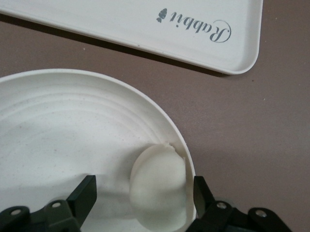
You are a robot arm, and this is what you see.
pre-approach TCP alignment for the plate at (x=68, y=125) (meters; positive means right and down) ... (-0.060, -0.057)
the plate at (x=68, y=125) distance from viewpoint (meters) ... 0.149
